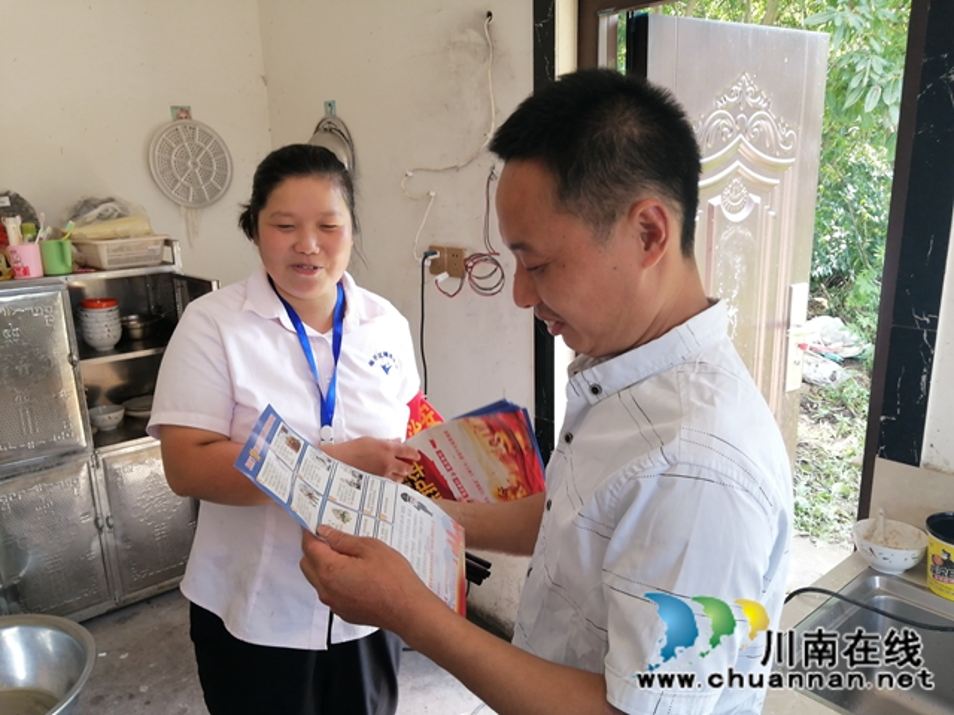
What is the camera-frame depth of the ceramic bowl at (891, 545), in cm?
135.7
